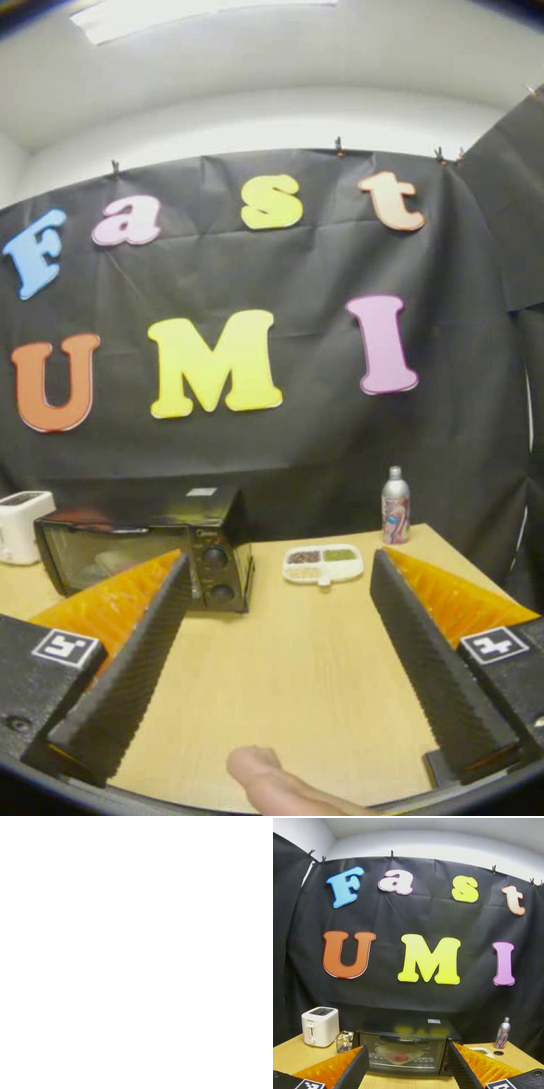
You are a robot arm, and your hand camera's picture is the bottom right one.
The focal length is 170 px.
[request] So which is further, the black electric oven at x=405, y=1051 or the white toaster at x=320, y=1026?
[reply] the white toaster
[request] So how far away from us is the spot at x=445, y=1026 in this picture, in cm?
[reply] ~54.2 cm
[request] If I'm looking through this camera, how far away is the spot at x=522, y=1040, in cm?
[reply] ~78.2 cm
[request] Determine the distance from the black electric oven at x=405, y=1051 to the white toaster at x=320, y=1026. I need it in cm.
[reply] ~35.8 cm
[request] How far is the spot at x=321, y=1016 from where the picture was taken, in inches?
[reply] ~23.3 in
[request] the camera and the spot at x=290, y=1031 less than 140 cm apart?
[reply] yes
